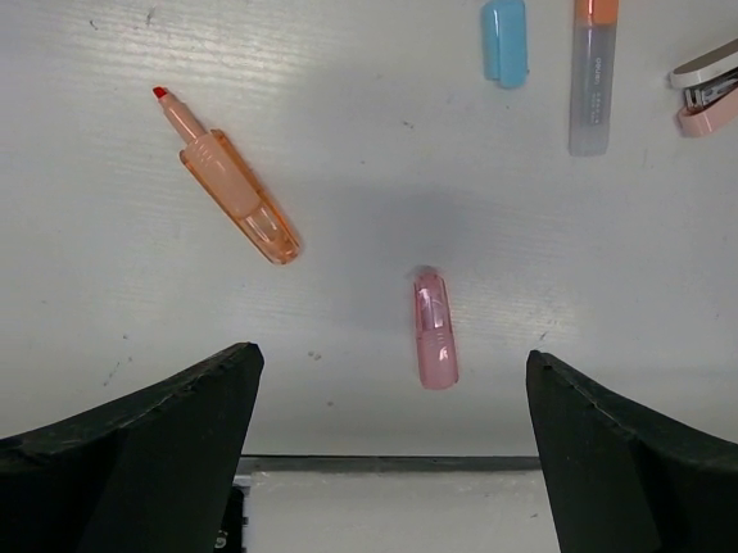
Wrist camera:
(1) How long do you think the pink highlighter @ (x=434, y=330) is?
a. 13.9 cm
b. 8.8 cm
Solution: b.
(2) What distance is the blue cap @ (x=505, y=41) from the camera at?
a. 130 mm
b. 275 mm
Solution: b.
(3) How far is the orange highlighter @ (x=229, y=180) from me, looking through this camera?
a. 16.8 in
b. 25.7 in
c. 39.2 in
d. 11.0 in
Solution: d.
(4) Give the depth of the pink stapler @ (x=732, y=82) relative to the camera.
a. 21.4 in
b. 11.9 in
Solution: b.
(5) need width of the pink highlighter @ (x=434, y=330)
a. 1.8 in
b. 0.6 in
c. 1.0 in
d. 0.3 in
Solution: c.
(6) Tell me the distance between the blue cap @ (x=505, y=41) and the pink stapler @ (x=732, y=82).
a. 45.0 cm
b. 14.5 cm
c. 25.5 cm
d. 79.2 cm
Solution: b.
